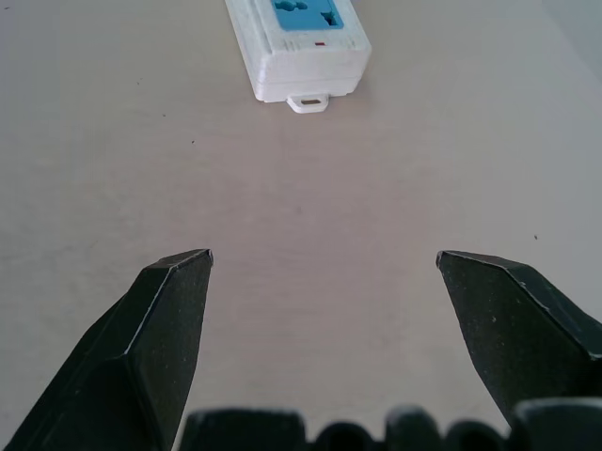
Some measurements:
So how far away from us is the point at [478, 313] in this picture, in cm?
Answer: 8.5 centimeters
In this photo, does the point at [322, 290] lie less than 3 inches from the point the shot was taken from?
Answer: no
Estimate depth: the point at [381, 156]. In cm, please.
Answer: 22.9 centimeters
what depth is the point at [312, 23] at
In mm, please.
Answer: 192 millimeters
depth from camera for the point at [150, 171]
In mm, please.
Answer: 185 millimeters
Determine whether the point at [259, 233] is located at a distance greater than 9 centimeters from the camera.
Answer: yes
